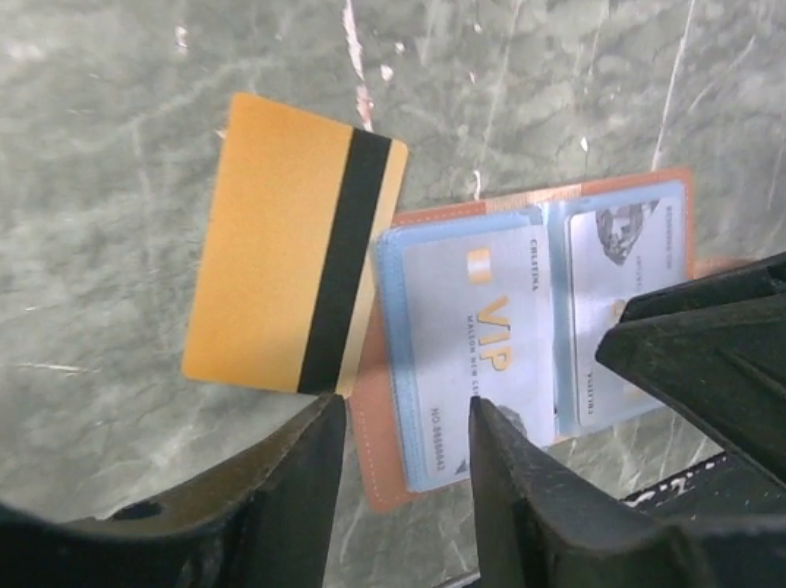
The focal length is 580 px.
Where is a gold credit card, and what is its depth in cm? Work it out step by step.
Pixel: (308, 185)
Endpoints: (263, 387), (322, 117)
Size in the image = √((322 - 263)² + (387 - 117)²) = 276 px
Real size ≈ 8.5 cm
Distance = focal length × real size / size in the image = 580 × 8.5 / 276 = 17.9 cm
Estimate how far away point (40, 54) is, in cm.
14.0
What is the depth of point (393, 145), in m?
0.180
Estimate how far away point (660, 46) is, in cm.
21.9
